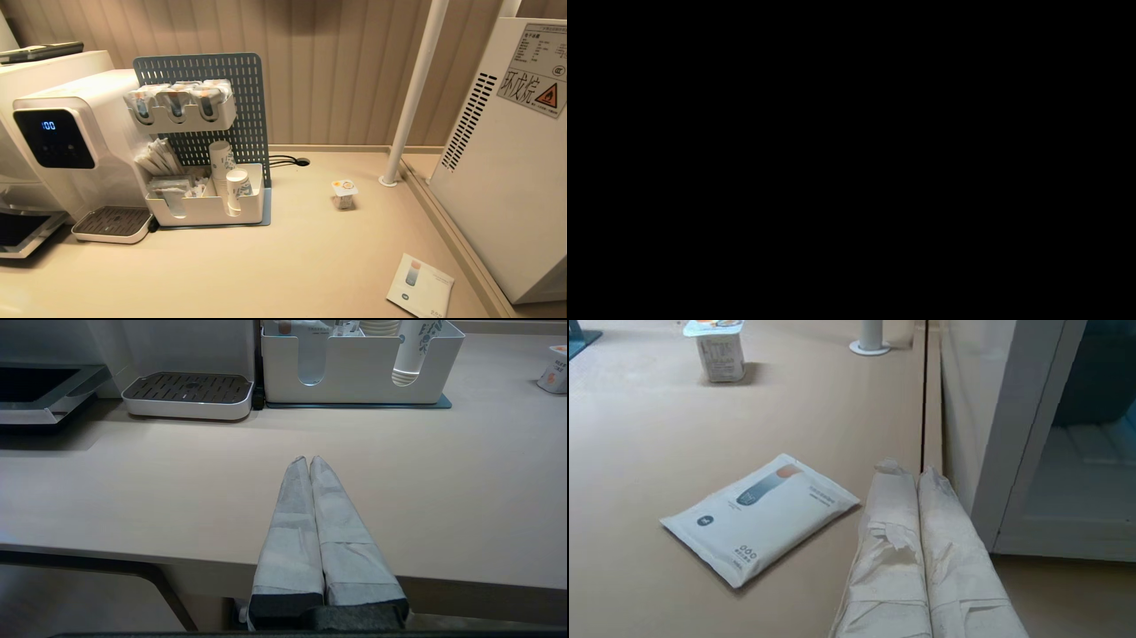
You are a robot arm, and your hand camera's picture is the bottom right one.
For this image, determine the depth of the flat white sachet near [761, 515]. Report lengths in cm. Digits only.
32.8
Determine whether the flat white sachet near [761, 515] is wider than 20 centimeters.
no
